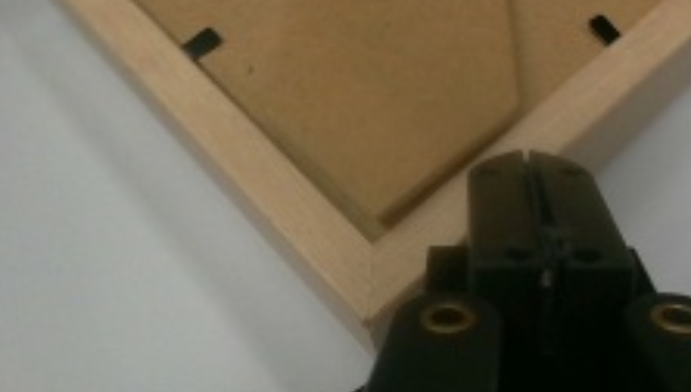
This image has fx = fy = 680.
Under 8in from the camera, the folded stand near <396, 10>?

yep

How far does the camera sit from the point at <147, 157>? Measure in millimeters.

Estimated at 154mm.

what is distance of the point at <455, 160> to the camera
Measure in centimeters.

The point at <455, 160> sits about 9.8cm away.

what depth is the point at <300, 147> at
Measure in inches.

4.0in or so.

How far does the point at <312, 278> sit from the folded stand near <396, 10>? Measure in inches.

1.9in

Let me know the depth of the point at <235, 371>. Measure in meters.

Close to 0.129m.

